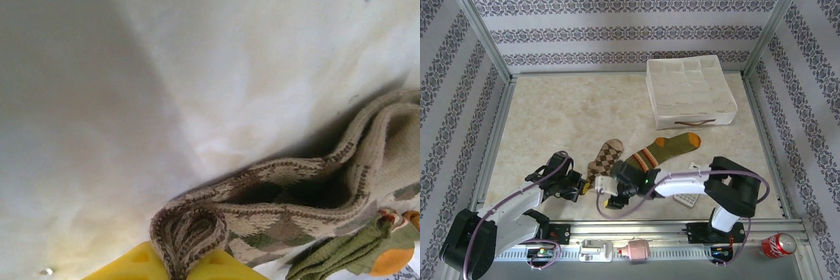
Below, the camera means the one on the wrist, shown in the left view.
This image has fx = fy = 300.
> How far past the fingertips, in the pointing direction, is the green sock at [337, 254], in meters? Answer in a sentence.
Counting only the direction the gripper points, the green sock at [337, 254] is ahead of the jaw tips by 0.092m.
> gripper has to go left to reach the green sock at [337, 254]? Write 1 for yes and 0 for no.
0
